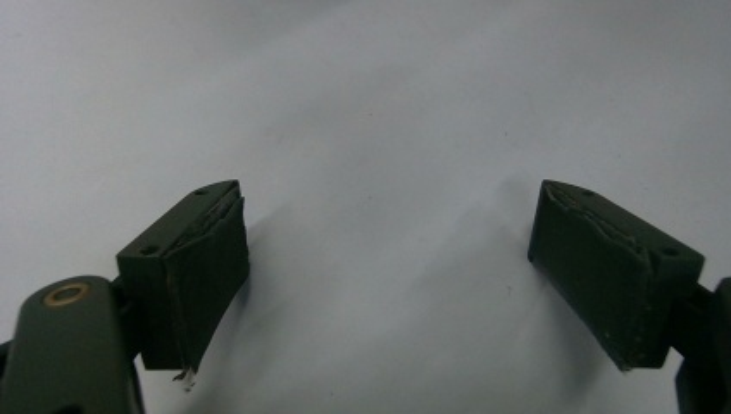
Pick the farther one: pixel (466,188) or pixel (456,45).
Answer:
Pixel (456,45)
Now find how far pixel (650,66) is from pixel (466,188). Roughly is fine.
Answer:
4in
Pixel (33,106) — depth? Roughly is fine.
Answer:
5in
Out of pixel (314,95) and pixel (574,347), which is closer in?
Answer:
Pixel (574,347)
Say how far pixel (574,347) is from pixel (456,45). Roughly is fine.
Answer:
4in
